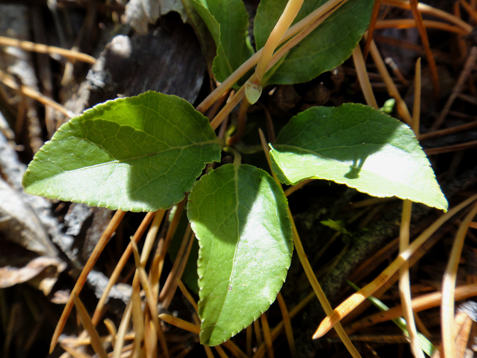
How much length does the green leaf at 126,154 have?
29 mm
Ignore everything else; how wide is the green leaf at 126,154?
17 mm
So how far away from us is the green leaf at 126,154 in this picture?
52 mm
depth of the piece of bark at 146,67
70 mm
